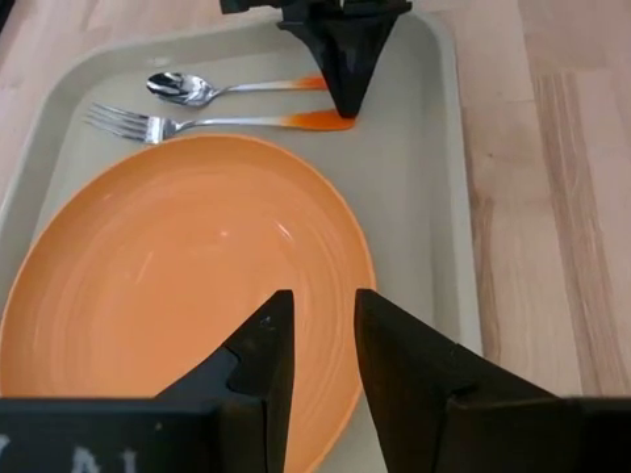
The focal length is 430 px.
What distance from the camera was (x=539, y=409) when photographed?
0.041 m

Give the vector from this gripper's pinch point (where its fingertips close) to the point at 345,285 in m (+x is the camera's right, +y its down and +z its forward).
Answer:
(0.015, 0.009, 0.146)

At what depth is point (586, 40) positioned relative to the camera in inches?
12.63

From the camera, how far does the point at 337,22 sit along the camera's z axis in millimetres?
274

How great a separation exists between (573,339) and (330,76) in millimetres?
221

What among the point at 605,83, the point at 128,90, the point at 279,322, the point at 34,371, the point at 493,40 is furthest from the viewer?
the point at 128,90

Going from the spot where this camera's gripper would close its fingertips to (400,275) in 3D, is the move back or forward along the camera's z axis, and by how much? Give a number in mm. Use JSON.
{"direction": "forward", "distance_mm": 163}

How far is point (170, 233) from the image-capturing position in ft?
1.022

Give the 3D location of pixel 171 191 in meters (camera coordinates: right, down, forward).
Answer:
(-0.110, -0.035, 0.318)

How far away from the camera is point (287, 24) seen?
0.283 meters

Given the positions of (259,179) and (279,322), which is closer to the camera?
(279,322)

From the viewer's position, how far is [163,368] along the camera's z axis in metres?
0.274

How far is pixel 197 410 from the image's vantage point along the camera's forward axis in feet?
0.112

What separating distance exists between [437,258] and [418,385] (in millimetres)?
207

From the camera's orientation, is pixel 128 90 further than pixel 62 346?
Yes

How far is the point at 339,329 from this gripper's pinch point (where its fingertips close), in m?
0.145

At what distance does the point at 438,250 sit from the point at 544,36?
195mm

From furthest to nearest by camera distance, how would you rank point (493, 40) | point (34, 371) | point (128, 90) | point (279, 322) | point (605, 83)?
1. point (128, 90)
2. point (493, 40)
3. point (605, 83)
4. point (34, 371)
5. point (279, 322)

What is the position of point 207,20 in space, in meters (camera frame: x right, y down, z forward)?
(-0.107, -0.213, 0.412)

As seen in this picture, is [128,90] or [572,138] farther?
[128,90]

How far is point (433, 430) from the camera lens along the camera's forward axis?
6.3 cm

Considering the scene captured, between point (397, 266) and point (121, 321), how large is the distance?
0.638 feet

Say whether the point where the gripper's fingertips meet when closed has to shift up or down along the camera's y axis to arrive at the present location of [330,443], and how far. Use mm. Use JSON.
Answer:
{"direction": "down", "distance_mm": 83}

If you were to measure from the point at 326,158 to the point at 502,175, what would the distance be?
120 mm

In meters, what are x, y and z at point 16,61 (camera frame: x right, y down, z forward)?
(-0.338, -0.198, 0.454)

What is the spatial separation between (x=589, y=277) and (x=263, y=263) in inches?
7.71

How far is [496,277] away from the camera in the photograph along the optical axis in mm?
263
